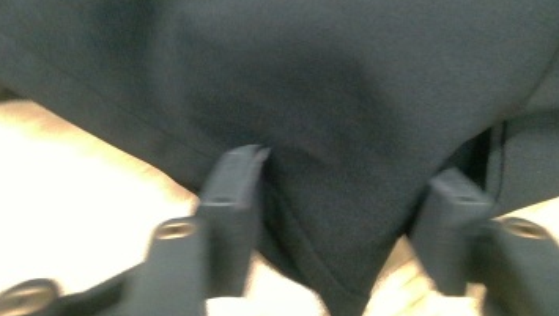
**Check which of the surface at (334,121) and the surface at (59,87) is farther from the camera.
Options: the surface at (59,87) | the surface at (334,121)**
the surface at (59,87)

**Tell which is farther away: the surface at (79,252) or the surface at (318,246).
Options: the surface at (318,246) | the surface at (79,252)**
the surface at (79,252)

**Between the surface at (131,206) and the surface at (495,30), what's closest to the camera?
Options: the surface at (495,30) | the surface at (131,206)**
the surface at (495,30)

